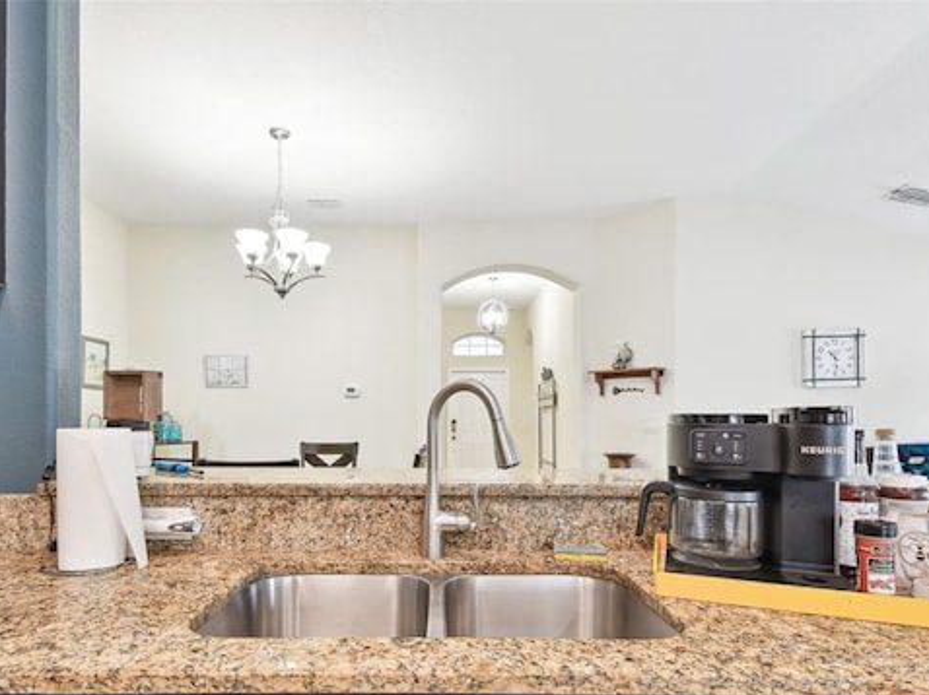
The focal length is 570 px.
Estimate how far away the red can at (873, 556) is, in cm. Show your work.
Endpoints: (875, 518), (875, 594)
Physical span ≈ 11.5 cm
Apparent span = 594 − 518 = 76 px
Distance from the camera = focal length × physical span ÷ apparent span = 570 × 11.5 ÷ 76 = 86.2 cm
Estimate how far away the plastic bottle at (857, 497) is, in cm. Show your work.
Endpoints: (857, 429), (854, 583)
Physical span ≈ 26.3 cm
Apparent span = √((857 − 854)² + (583 − 429)²) = 154 px
Distance from the camera = focal length × physical span ÷ apparent span = 570 × 26.3 ÷ 154 = 97.3 cm
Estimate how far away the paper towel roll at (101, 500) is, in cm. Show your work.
Endpoints: (98, 428), (102, 570)
Physical span ≈ 26.5 cm
Apparent span = √((102 − 98)² + (570 − 428)²) = 142 px
Distance from the camera = focal length × physical span ÷ apparent span = 570 × 26.5 ÷ 142 = 106.4 cm
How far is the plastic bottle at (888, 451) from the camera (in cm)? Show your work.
Endpoints: (884, 427), (887, 475)
Physical span ≈ 8.8 cm
Apparent span = √((887 − 884)² + (475 − 427)²) = 48 px
Distance from the camera = focal length × physical span ÷ apparent span = 570 × 8.8 ÷ 48 = 104.5 cm
